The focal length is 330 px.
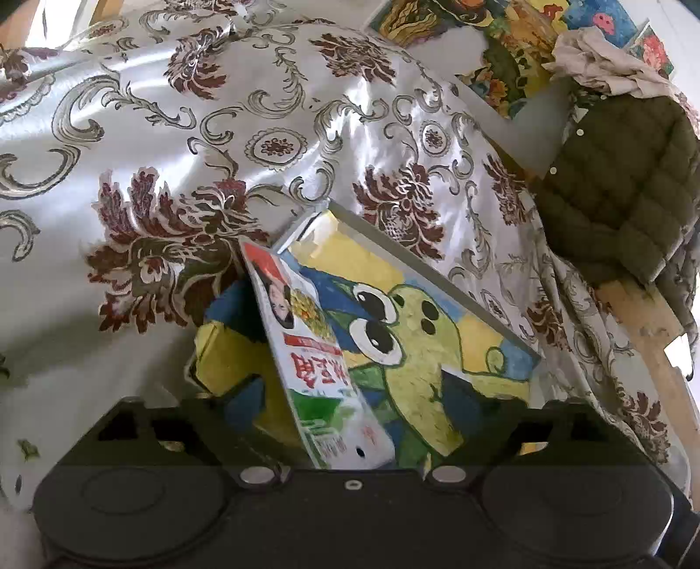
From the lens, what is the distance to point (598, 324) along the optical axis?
487 millimetres

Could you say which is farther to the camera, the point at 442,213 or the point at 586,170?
the point at 586,170

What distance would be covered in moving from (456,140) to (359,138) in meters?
0.22

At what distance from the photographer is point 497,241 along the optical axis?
52.3 centimetres

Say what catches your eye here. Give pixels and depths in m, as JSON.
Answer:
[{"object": "shallow tray", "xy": [415, 262], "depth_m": 0.357}, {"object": "shiny cloth", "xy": [218, 144], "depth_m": 0.291}, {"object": "flat white snack packet", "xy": [313, 350], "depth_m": 0.200}]

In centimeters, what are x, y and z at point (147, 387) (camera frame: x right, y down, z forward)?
(-10.6, 4.3, 13.9)

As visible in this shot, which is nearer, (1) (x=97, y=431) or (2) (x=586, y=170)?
(1) (x=97, y=431)

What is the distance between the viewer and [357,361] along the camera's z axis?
10.04 inches

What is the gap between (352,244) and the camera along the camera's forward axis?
1.105ft

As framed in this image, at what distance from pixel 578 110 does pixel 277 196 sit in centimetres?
88.2

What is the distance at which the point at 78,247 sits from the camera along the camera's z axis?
13.1cm

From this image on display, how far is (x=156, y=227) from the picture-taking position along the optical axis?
197mm

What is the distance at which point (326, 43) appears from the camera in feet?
1.37

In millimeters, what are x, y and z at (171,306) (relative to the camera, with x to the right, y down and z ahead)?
(-107, 2, 170)

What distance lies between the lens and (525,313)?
535 mm

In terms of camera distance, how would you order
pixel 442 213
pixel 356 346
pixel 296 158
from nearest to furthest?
pixel 356 346 < pixel 296 158 < pixel 442 213

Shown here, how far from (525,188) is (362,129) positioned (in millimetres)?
588

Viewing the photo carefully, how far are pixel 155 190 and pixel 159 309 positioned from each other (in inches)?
4.00
